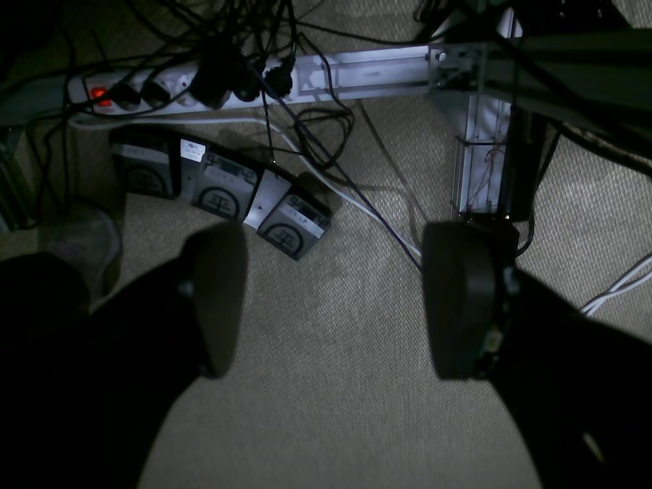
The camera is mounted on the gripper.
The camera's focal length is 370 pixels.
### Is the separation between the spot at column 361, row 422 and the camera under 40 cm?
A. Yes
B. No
B.

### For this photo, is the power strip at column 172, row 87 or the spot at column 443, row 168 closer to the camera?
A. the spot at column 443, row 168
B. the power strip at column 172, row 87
B.

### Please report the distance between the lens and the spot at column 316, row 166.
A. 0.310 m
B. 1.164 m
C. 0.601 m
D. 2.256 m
C.

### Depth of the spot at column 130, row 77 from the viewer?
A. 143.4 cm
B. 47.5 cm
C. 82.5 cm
B.

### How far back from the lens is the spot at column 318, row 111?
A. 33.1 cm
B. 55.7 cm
B.

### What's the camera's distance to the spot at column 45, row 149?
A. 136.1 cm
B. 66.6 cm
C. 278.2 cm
B.

